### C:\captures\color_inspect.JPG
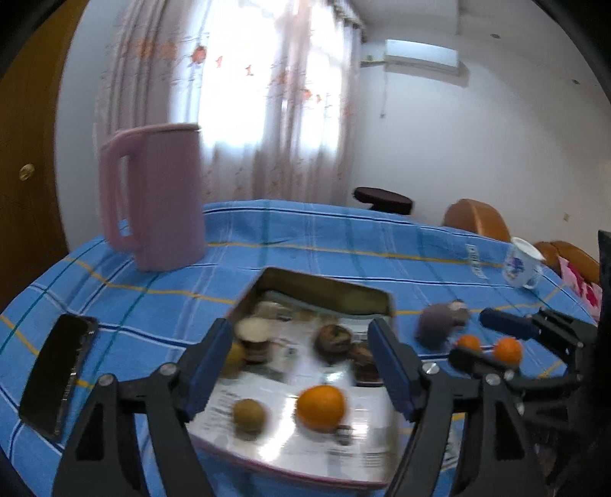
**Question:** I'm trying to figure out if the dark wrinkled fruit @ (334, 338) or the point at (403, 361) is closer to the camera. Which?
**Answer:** the point at (403, 361)

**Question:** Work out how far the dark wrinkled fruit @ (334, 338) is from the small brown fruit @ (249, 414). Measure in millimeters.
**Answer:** 104 millimetres

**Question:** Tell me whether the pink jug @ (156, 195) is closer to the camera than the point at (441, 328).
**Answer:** no

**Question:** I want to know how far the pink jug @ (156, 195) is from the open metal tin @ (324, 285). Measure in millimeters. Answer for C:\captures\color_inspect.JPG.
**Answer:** 250 millimetres

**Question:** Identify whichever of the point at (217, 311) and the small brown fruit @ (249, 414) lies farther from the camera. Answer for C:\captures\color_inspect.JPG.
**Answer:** the point at (217, 311)

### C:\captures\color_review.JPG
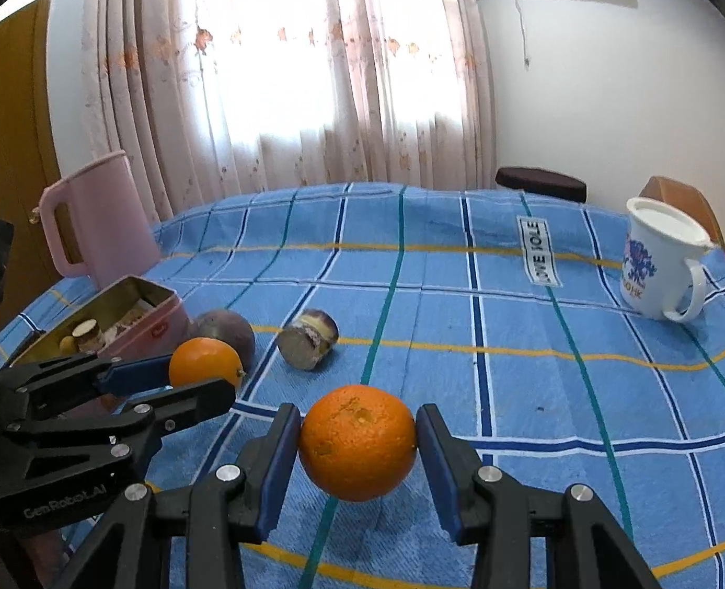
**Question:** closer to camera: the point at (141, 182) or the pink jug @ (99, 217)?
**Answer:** the pink jug @ (99, 217)

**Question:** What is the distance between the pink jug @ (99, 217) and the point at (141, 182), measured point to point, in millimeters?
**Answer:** 594 millimetres

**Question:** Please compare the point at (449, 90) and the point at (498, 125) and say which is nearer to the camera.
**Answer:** the point at (449, 90)

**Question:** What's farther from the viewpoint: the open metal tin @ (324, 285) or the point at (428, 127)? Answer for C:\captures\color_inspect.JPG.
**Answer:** the point at (428, 127)

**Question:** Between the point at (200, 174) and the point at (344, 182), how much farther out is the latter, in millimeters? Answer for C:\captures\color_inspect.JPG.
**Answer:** 2086 millimetres

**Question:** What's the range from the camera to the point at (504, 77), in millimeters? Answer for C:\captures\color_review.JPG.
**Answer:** 1838 millimetres

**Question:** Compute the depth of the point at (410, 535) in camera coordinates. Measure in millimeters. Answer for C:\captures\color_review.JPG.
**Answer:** 112 millimetres

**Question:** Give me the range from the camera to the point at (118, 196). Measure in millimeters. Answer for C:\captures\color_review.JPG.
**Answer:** 381 millimetres

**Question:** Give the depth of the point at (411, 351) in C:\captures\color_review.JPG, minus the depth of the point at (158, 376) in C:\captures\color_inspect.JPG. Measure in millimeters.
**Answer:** 156 millimetres

